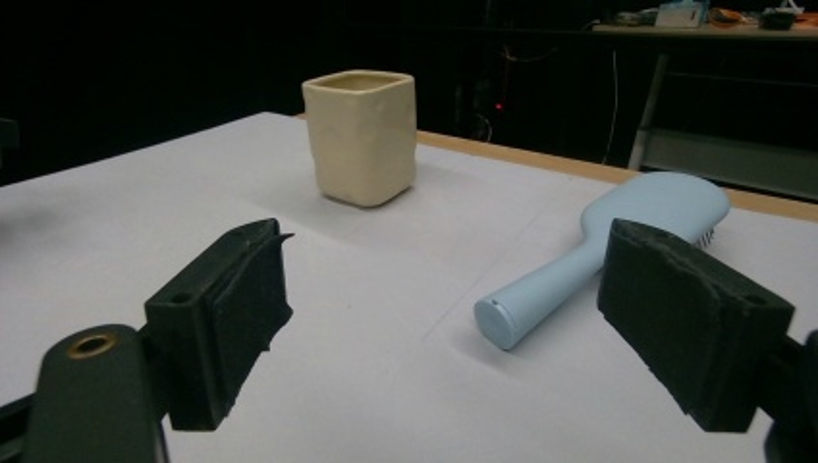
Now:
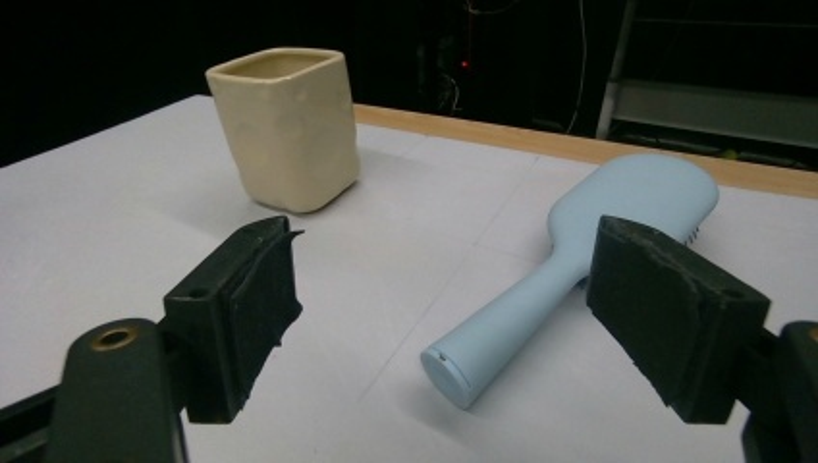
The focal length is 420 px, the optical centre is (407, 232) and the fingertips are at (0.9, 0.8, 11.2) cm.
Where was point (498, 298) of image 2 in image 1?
[538, 269]
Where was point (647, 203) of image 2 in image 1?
[662, 210]
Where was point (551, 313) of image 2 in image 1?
[576, 291]
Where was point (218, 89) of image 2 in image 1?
[311, 98]
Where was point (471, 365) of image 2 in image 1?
[517, 312]
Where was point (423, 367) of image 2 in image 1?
[475, 317]
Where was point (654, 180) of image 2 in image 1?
[672, 191]
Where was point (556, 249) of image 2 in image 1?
[587, 240]
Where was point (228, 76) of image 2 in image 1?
[321, 87]
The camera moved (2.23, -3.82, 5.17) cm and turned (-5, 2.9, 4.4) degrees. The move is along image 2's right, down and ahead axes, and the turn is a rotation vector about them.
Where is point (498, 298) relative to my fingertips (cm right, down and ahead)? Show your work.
Match in image 1: (538, 269)
Lens distortion: small
Corrected for the turn = (538, 269) rotated by (5, -2.9, -4.4) degrees = (516, 223)
Shift in y = 223 − 298 = -75 px
Pixels from centre = 223 − 232 = -9 px
Depth = (focal length × move down − pixels from centre × move ahead) ÷ shift = (420 × (-3.82) − (-9) × 5.17) ÷ (-75) = (-1604.4 − (-46.53)) ÷ (-75) = -1557.87 ÷ (-75) = 20.8 cm
Right of the camera = (x − centre x) × depth ÷ focal length = (498 − 407) × 20.8 ÷ 420 = 4.5 cm
Down from the camera = (y − centre y) × depth ÷ focal length = (298 − 232) × 20.8 ÷ 420 = 3.3 cm
Offset = (right, down, depth) − fingertips = (4.5, 3.3, 20.8) − (0.9, 0.8, 11.2) = (3.6, 2.5, 9.6) cm
Between the fingers? no
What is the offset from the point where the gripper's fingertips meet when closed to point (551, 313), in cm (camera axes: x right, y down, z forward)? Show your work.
Match in image 1: (576, 291)
Lens distortion: small
Corrected for the turn = (576, 291) rotated by (5, -2.9, -4.4) degrees = (553, 241)
Shift in y = 241 − 313 = -72 px
Pixels from centre = 241 − 232 = 9 px
Depth = (focal length × move down − pixels from centre × move ahead) ÷ shift = (420 × (-3.82) − 9 × 5.17) ÷ (-72) = (-1604.4 − 46.53) ÷ (-72) = -1650.93 ÷ (-72) = 22.9 cm
Right of the camera = (x − centre x) × depth ÷ focal length = (551 − 407) × 22.9 ÷ 420 = 7.9 cm
Down from the camera = (y − centre y) × depth ÷ focal length = (313 − 232) × 22.9 ÷ 420 = 4.4 cm
Offset = (right, down, depth) − fingertips = (7.9, 4.4, 22.9) − (0.9, 0.8, 11.2) = (7.0, 3.6, 11.7) cm
Between the fingers? no
